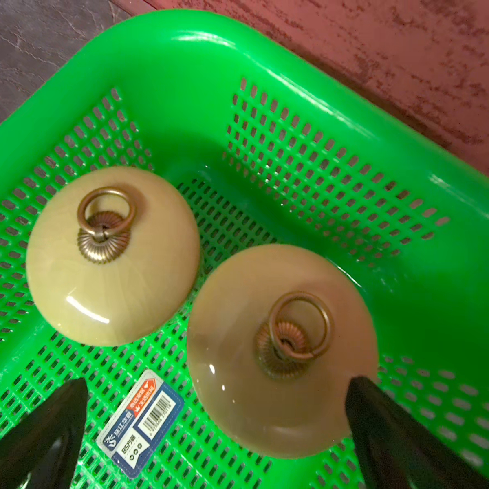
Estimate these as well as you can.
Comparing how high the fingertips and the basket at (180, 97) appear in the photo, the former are lower.
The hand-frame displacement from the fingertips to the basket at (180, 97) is 0.023 m to the left, 0.086 m up and 0.143 m forward.
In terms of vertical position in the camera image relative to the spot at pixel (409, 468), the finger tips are further up.
